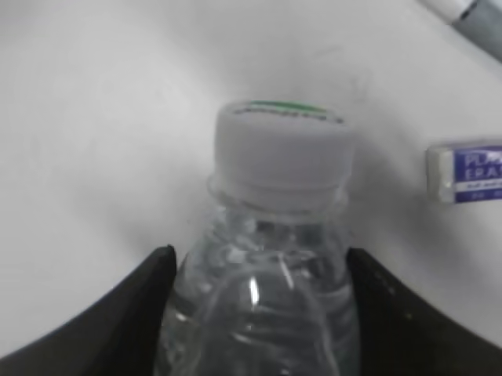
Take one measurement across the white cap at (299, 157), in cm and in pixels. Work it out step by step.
Physical span ≈ 5.5 cm
Edge pixels: (215, 151), (351, 162)
Span in pixels = √((351 - 215)² + (162 - 151)²) = 136 px
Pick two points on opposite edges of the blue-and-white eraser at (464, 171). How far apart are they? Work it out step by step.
Physical span ≈ 2.3 cm
Edge pixels: (463, 143), (466, 201)
Span in pixels = √((466 - 463)² + (201 - 143)²) = 58 px
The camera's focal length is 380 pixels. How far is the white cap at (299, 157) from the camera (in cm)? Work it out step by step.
Distance = focal length · physical span / span in pixels = 380 · 5.5 / 136 = 15.4 cm
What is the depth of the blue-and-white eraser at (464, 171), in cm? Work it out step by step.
Distance = focal length · physical span / span in pixels = 380 · 2.3 / 58 = 15.1 cm
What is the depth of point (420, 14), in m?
0.145
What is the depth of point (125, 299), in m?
0.087
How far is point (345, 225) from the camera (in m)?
0.158
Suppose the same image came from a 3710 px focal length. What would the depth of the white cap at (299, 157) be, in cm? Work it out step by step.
Distance = focal length · physical span / span in pixels = 3710 · 5.5 / 136 = 150.0 cm
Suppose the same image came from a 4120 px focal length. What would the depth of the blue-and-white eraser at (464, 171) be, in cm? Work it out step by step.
Distance = focal length · physical span / span in pixels = 4120 · 2.3 / 58 = 163.4 cm
